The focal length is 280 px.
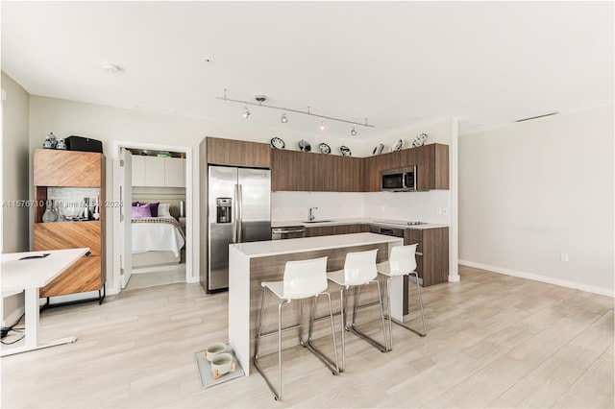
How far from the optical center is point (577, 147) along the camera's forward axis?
166 inches

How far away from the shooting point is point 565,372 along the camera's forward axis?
2227 mm

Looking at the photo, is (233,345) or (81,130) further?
(81,130)

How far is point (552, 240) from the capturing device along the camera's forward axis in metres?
4.52

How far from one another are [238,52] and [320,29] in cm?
81

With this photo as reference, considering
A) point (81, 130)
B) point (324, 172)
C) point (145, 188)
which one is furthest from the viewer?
point (145, 188)

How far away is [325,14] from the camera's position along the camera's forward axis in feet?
6.69

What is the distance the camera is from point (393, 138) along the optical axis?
5.71 meters

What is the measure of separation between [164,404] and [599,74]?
498 cm

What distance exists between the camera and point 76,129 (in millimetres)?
3807

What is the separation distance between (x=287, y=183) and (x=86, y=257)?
3090mm

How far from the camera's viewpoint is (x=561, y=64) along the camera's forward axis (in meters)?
2.79

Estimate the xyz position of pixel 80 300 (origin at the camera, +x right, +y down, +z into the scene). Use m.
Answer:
(-2.94, 1.24, 3.67)

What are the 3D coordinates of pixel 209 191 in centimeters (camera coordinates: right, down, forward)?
(-140, -18, 405)

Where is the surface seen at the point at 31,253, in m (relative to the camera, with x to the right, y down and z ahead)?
(-2.65, 0.47, 2.73)

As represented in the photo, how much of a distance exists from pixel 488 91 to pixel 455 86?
49 cm

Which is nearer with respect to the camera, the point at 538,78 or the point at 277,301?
the point at 277,301

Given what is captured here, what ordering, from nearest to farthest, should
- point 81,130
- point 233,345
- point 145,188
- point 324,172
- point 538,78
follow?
point 233,345, point 538,78, point 81,130, point 324,172, point 145,188

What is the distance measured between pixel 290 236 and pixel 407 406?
3117 millimetres

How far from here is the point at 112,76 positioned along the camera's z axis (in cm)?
305

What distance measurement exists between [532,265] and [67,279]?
680 centimetres

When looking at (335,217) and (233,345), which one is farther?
(335,217)

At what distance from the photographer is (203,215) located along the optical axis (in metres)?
4.26
